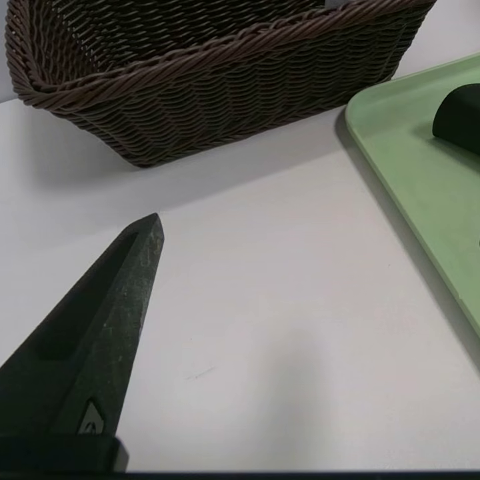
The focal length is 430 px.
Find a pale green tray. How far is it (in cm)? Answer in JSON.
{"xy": [452, 191], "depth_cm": 29.2}
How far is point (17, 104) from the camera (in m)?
0.42
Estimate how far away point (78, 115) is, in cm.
25.9
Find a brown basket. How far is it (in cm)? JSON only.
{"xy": [173, 75], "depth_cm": 25.2}
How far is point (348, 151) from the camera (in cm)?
33.0
